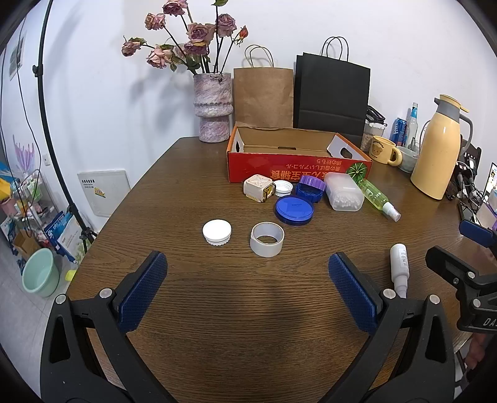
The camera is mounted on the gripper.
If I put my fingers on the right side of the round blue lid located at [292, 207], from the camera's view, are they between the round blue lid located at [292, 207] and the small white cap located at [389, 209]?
Yes
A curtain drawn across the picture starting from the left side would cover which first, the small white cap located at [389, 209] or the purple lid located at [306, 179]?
The purple lid
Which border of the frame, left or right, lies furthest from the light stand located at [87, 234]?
Right
